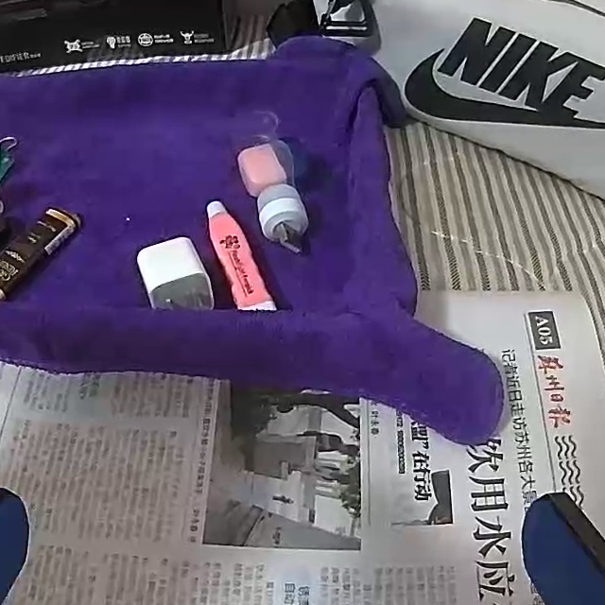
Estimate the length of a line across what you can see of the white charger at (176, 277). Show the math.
True size: about 2.7 cm
Opposite edges: (145, 287), (205, 269)
Apparent size = sqrt((205 - 145)^2 + (287 - 269)^2) = 63 px
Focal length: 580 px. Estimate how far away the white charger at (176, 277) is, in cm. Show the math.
Distance from the camera = focal length * true size / apparent size = 580 * 2.7 / 63 = 24.9 cm
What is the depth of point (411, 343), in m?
0.218
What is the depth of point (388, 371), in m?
0.227
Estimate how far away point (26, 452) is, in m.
0.235
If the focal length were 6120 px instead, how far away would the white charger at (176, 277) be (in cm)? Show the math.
Distance from the camera = focal length * true size / apparent size = 6120 * 2.7 / 63 = 262.3 cm
